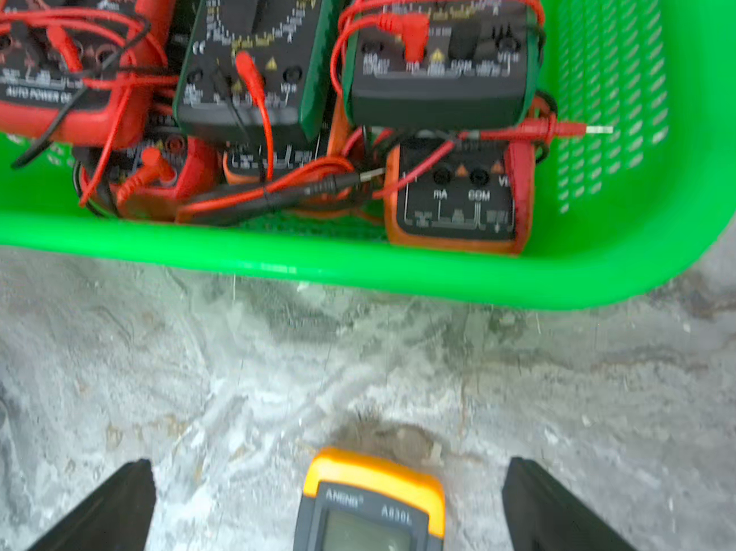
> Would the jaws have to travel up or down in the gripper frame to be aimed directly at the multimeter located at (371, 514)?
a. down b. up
a
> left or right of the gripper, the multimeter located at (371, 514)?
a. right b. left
a
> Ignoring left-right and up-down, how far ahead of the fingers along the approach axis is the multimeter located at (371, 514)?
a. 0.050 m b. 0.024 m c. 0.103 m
a
